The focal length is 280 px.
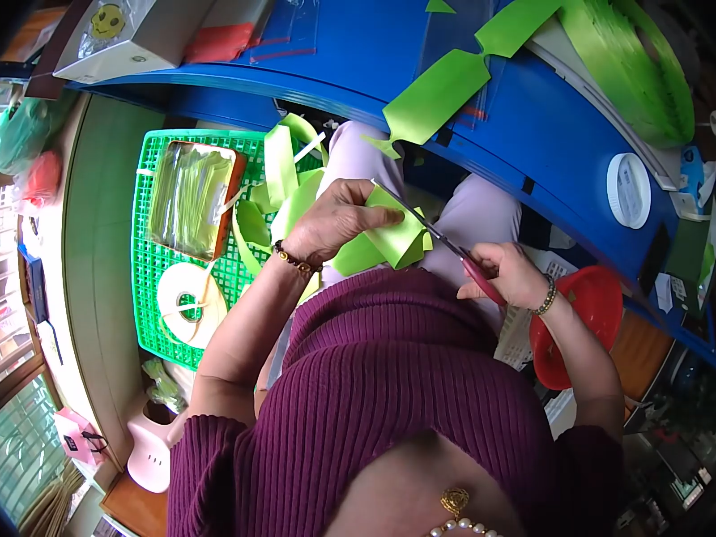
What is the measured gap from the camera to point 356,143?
15.70 inches

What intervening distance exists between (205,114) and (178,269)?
56.3 cm

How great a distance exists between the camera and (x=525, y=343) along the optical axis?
2.047ft

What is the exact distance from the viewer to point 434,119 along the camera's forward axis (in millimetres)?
287

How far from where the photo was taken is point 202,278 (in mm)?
578

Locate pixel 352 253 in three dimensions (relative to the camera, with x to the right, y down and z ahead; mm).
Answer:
(-8, -23, 412)

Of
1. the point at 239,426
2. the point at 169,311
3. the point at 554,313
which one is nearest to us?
the point at 239,426

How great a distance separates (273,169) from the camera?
0.517 metres

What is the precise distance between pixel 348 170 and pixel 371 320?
23.5 cm

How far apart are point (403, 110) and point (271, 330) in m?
0.293

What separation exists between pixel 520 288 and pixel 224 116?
93.7 cm

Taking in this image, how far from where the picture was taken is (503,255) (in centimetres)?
28.1

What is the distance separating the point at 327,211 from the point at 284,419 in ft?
0.578

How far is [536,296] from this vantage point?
0.840ft

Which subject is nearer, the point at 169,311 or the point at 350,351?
the point at 350,351

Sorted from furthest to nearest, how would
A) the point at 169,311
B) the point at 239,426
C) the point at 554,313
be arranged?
1. the point at 169,311
2. the point at 554,313
3. the point at 239,426

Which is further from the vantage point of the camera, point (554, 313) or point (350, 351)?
point (554, 313)

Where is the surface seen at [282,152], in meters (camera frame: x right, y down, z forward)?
(-0.151, -0.236, 0.508)

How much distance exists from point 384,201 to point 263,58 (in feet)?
0.847

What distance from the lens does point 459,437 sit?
0.154 m

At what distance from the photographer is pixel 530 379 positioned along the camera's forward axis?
629 mm

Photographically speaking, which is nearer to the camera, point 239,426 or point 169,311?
point 239,426

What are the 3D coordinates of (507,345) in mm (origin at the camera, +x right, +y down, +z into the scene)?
(392, 197, 624)
